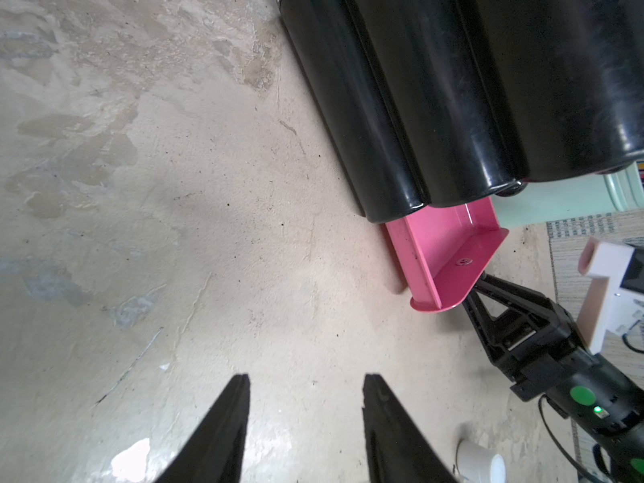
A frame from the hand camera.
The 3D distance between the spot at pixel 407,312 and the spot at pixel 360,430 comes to 109 millimeters.
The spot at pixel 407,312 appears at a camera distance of 279 millimeters.
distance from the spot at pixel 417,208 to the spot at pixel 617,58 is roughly 118 millimeters
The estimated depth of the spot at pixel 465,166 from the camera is 174 millimeters.
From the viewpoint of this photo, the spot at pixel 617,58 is 123 millimeters away.
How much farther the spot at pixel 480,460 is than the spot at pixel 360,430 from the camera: 62 millimeters.
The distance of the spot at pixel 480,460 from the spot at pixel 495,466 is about 13 millimeters.
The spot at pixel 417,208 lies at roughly 215 millimeters from the camera.
